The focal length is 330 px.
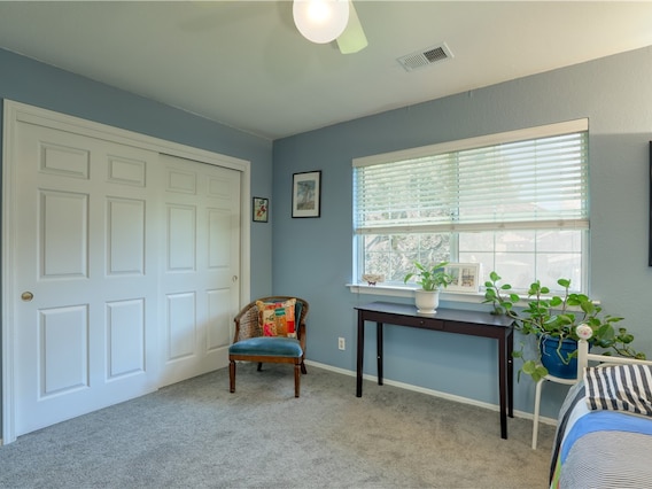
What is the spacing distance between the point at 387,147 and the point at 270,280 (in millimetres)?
1927

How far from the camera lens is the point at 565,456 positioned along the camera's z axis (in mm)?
1274

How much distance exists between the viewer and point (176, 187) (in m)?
3.04

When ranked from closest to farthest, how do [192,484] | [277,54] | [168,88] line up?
[192,484] → [277,54] → [168,88]

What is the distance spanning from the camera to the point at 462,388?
2.63m

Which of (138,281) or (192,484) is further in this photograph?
(138,281)

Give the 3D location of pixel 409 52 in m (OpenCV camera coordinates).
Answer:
(0.52, -1.19, 2.06)

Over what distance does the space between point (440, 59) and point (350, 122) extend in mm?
1194

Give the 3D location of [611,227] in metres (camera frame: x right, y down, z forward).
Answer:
(1.81, -0.11, 2.10)

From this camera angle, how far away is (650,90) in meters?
1.99

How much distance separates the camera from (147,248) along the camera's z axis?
2.80 m

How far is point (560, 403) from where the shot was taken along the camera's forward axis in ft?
7.36

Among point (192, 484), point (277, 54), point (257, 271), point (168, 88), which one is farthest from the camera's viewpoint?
point (257, 271)

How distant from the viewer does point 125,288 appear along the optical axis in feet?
8.77

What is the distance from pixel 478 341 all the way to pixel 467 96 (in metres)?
1.90

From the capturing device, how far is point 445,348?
2694 millimetres

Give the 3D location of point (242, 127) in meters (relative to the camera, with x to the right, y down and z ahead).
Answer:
(-0.85, -1.20, 3.44)

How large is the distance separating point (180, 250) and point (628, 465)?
3123 mm

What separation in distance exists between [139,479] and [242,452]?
1.75 ft

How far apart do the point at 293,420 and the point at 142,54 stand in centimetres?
262

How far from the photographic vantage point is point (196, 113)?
307 centimetres

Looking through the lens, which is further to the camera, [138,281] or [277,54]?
[138,281]
